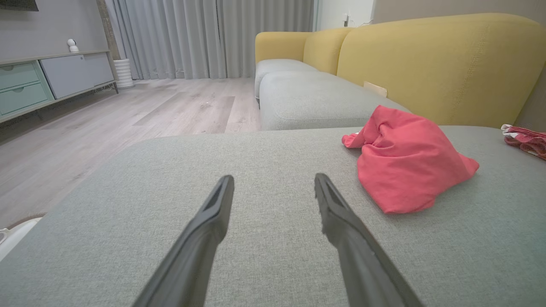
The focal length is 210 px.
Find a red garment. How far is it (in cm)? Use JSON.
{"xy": [412, 165], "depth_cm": 25.5}
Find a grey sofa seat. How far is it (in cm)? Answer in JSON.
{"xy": [309, 100], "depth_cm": 81.0}
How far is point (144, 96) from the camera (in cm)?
248.2
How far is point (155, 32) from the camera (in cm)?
325.6
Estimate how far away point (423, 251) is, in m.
0.221
